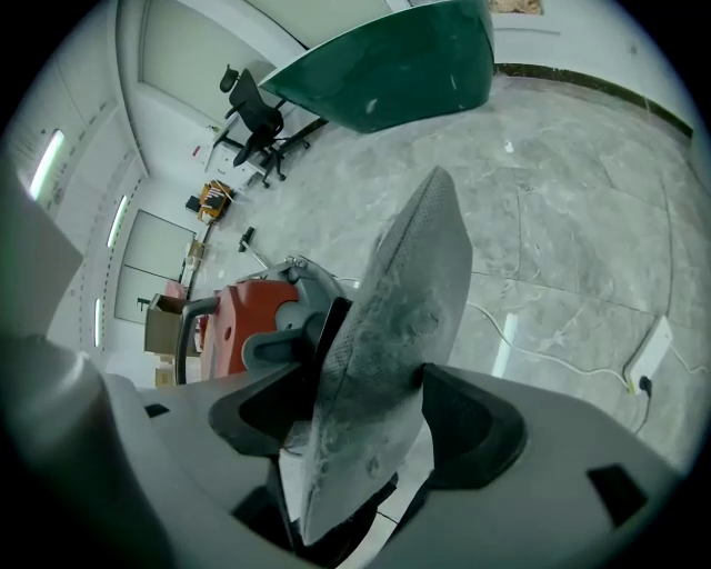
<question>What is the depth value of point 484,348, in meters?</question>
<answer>0.339m</answer>
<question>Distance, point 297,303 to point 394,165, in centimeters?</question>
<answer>76.7cm</answer>
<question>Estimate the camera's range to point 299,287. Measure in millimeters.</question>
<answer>197mm</answer>
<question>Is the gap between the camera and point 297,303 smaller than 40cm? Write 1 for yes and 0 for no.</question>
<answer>1</answer>
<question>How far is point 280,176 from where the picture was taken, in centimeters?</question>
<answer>131.6cm</answer>
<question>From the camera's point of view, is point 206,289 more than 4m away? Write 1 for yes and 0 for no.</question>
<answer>0</answer>
